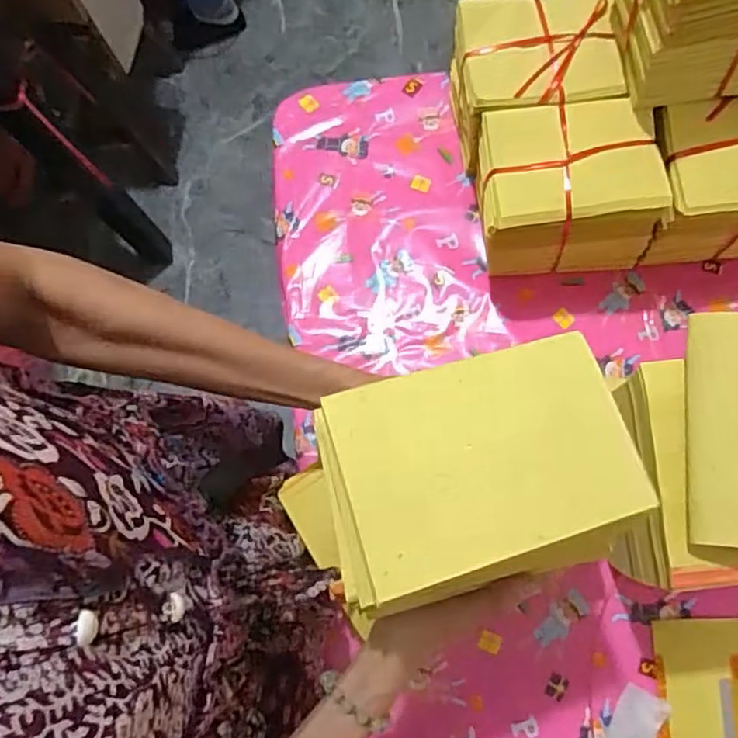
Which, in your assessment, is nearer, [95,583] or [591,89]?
[95,583]

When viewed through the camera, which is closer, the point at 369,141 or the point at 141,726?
the point at 141,726

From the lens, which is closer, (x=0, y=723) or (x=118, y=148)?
(x=0, y=723)

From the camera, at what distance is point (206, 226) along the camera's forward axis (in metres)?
1.631

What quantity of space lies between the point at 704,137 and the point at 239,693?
0.577 metres

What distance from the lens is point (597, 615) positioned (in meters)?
0.569

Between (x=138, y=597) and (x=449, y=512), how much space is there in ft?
0.489

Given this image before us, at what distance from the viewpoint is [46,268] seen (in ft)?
1.324

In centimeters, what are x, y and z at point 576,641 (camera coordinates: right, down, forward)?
(19.9, 25.9, 56.8)

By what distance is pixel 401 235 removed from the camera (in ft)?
2.312

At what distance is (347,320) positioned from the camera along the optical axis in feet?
2.259

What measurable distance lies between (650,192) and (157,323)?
41.8cm

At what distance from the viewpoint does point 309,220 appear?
2.360ft

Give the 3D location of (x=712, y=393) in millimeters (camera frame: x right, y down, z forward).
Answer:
(247, 17, 418)

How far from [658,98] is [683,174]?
71 millimetres

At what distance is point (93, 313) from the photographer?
413mm

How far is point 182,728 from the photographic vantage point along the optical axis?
0.953 ft

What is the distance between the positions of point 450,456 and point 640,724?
387 millimetres

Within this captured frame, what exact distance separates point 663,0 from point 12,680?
0.565 meters

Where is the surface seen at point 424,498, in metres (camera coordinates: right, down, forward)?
(0.031, 0.069, 0.329)

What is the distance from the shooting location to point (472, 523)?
324 millimetres

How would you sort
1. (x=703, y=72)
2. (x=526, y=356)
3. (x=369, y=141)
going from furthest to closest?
(x=369, y=141), (x=703, y=72), (x=526, y=356)

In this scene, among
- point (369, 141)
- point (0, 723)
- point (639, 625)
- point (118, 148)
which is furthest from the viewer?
point (118, 148)
